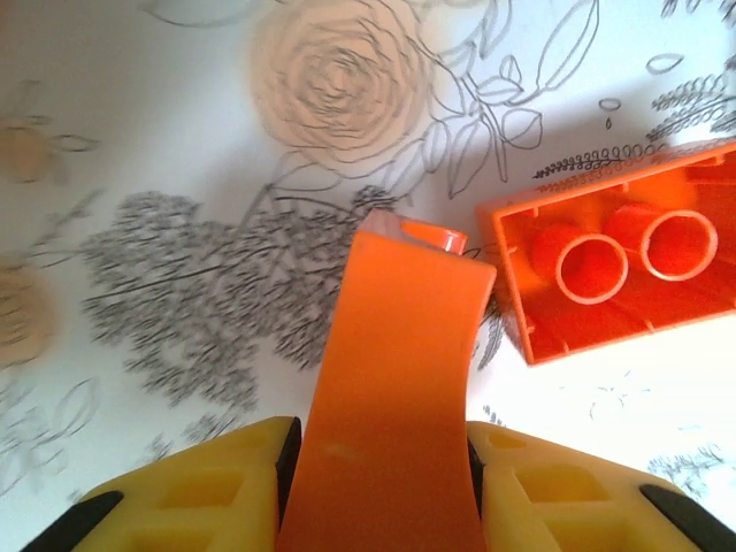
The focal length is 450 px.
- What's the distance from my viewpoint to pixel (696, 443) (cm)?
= 11.4
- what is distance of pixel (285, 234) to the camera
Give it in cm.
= 10.7
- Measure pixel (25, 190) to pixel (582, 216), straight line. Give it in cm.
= 13.1
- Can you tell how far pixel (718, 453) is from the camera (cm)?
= 11.4
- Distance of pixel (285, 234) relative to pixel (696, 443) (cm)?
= 11.7
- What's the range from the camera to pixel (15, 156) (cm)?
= 10.6
